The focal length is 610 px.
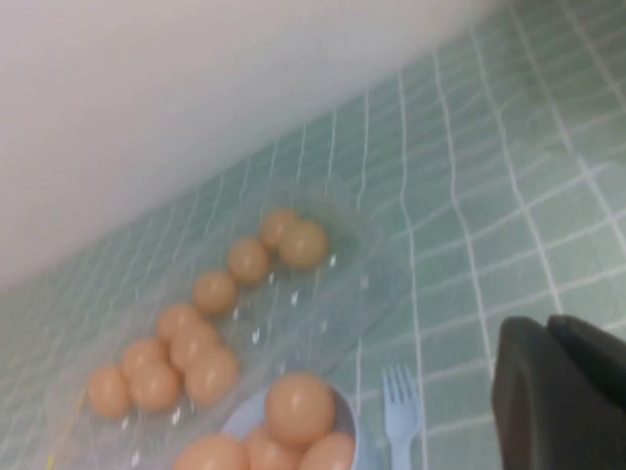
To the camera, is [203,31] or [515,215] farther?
[203,31]

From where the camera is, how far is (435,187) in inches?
20.89

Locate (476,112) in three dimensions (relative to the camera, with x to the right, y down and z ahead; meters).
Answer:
(0.154, -0.116, 0.585)

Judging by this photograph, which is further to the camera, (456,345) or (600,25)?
(600,25)

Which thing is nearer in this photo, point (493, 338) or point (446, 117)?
point (493, 338)

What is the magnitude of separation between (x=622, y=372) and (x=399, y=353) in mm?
340

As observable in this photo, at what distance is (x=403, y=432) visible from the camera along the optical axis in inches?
14.64

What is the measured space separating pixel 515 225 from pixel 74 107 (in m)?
0.593

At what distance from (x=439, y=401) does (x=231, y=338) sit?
23.6cm

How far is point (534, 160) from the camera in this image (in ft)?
1.534

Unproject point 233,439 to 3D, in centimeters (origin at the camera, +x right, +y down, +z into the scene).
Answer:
(-4.9, 12.6, 37.4)

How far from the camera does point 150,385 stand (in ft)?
1.706

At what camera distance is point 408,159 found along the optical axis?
0.601m

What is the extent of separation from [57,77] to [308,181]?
0.345m

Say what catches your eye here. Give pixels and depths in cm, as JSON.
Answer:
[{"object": "fork", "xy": [397, 420], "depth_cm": 38.0}]

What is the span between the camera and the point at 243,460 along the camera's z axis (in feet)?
1.197

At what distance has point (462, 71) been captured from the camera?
2.158ft

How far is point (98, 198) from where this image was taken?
88.2 centimetres
